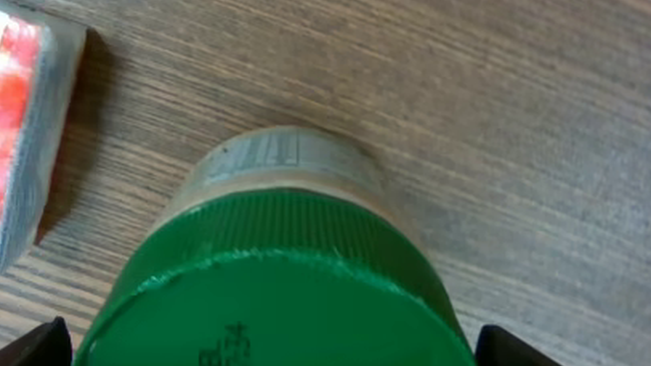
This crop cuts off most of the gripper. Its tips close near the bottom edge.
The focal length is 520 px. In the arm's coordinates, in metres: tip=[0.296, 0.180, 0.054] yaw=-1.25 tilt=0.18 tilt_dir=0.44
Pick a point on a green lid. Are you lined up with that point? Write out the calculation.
Green lid: pixel (273, 339)
Where the gripper would land: (269, 350)
Gap right in the image ≈ 0.000 m
Gap up in the image ≈ 0.014 m
Image right, in the arm's axes = (cos(yaw), sin(yaw)) = (cos(-1.25), sin(-1.25)) = (0.315, -0.949)
Image up, in the arm's axes = (-sin(yaw), cos(yaw)) = (0.949, 0.315)
Move = gap right × image right + gap up × image up = 0.000 × (0.315, -0.949) + 0.014 × (0.949, 0.315) = (0.013, 0.004) m
New position = tip + move = (0.296, 0.180) + (0.013, 0.004) = (0.309, 0.184) m
Length of the move = √(0.013² + 0.004²) = 0.014 m
Lined up (within 0.02 m)? 0.014 < 0.02, so yes
